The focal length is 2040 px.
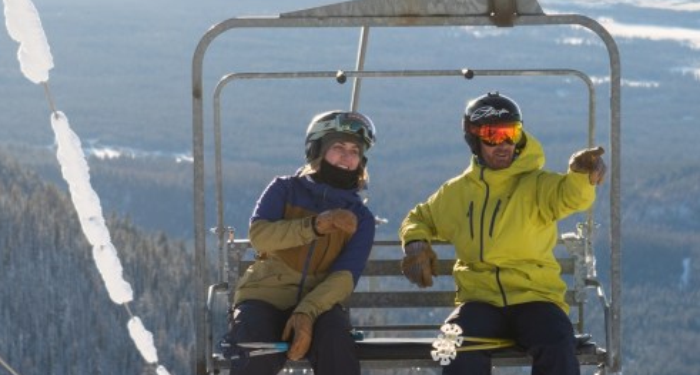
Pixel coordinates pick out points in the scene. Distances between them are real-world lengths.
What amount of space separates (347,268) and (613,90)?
145 cm

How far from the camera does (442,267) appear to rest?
9475 mm

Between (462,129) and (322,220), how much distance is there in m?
0.77

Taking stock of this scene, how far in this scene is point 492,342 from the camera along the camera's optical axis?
8.51 metres

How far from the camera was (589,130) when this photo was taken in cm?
958

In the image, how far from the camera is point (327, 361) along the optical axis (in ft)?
27.7

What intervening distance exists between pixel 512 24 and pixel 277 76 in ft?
4.10

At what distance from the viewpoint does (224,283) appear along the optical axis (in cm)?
893

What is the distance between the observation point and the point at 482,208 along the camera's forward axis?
8.64m

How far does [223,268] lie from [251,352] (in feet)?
2.23

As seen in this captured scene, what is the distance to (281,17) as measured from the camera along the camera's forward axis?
763 cm

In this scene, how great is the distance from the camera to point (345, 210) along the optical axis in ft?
28.1

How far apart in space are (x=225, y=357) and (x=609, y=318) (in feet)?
5.34

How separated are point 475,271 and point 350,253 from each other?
1.79 ft

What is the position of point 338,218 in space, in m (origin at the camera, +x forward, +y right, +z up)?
(8.51, -0.05, -0.13)

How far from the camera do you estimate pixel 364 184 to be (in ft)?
28.8

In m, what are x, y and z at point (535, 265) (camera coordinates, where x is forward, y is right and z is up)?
(8.65, 0.79, -0.33)

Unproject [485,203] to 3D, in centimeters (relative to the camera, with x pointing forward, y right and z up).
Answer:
(865, 58, -7)
